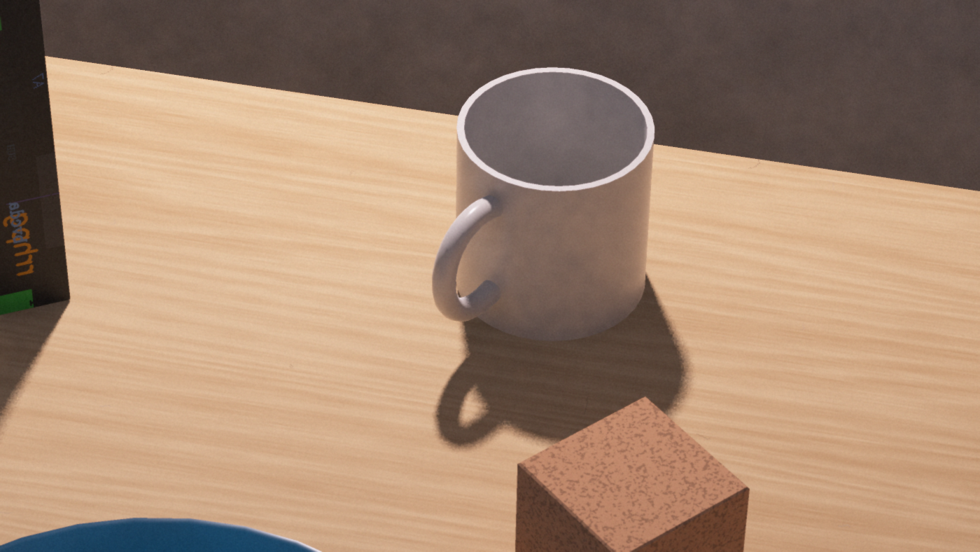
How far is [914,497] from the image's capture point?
1219 mm

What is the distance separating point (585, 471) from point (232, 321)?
230mm

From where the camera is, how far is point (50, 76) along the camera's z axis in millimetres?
1418

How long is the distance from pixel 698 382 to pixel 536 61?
492 millimetres

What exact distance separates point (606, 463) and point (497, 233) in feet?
0.533

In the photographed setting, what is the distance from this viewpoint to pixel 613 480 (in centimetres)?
111.8

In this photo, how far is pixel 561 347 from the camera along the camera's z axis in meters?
1.282

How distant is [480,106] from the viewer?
1.282 m

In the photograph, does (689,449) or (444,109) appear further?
(444,109)

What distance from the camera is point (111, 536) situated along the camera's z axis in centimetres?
116.6

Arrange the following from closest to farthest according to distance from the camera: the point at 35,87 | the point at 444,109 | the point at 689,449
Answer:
the point at 689,449 < the point at 35,87 < the point at 444,109

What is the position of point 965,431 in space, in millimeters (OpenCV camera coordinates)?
(195, 64, 1247)

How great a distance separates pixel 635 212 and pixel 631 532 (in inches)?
7.97

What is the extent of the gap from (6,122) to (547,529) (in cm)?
28.6

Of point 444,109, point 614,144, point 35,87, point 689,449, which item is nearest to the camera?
point 689,449

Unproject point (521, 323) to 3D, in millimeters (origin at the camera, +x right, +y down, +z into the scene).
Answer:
(13, 20, 1281)

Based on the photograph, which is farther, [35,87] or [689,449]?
[35,87]

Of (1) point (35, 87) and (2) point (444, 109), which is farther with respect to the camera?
(2) point (444, 109)

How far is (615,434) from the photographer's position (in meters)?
1.136

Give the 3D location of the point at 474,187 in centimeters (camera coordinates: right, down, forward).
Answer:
(-0.6, -3.7, 125.2)

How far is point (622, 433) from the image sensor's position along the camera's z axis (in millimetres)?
1137

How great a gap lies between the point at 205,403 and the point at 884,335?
0.948 ft

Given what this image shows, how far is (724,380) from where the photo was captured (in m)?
1.268
